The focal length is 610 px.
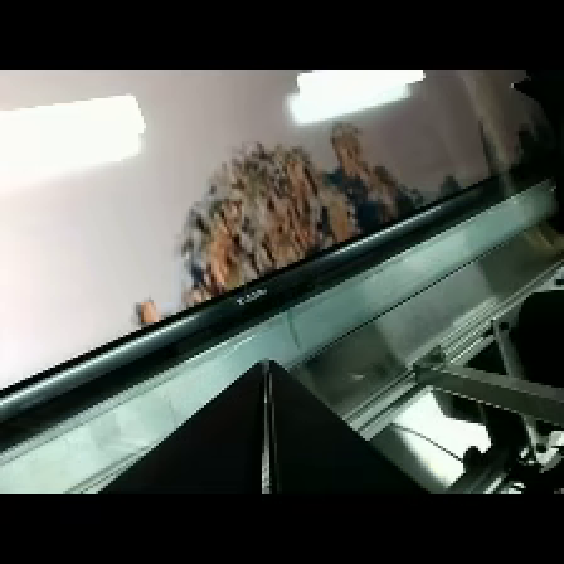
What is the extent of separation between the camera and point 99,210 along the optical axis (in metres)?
0.365

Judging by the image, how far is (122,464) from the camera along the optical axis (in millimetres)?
359

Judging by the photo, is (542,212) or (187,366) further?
(542,212)

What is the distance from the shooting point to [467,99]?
618 millimetres

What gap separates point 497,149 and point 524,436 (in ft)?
0.987

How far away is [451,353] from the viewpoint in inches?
21.22

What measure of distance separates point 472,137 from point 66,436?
49.1cm

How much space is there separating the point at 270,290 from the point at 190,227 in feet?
0.261

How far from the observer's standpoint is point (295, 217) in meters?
0.465

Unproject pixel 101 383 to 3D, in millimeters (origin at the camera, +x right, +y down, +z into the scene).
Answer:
(-96, 55, 362)

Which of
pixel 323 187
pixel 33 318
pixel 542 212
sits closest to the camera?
pixel 33 318

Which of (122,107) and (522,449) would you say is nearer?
(122,107)

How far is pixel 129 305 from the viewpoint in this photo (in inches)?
14.76

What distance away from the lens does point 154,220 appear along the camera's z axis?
0.388 metres

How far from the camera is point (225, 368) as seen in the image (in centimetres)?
41.0

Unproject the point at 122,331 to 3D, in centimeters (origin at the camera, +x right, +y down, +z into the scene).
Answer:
(-8.7, 2.4, 37.2)

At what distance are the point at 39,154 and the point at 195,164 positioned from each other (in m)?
0.105

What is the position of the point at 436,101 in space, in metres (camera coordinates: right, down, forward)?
(0.168, -0.184, 0.585)

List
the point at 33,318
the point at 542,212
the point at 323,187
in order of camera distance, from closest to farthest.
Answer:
the point at 33,318 < the point at 323,187 < the point at 542,212

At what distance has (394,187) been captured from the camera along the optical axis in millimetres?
539

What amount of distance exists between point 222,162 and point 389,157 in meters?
0.181

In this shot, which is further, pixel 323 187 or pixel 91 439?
pixel 323 187

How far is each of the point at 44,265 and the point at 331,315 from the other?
224 millimetres
